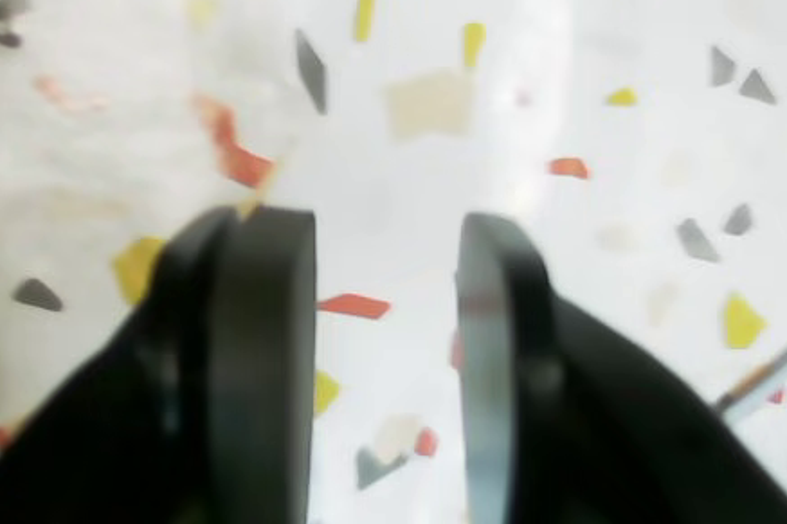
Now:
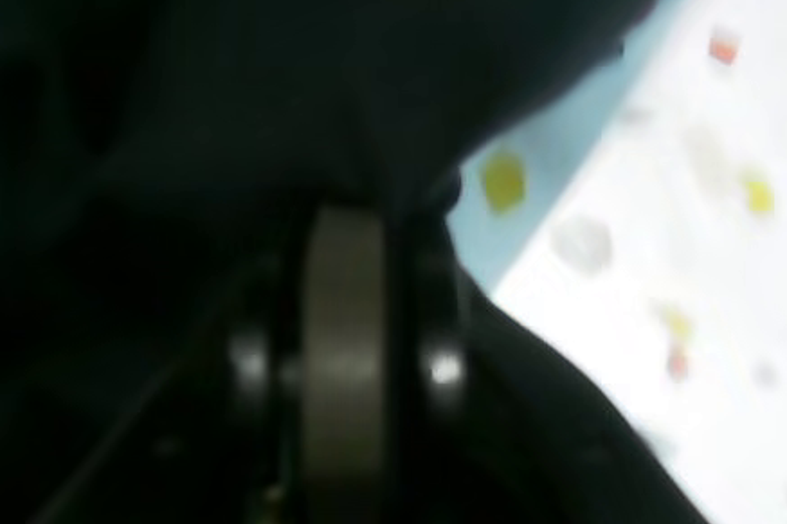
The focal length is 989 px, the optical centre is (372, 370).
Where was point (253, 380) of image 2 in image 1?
on the gripper
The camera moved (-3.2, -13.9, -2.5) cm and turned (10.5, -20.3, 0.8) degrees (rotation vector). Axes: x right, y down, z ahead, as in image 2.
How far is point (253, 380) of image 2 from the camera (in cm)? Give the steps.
In image 1: it moves with the camera, so can't triangulate
Depth ~ 9.2 cm
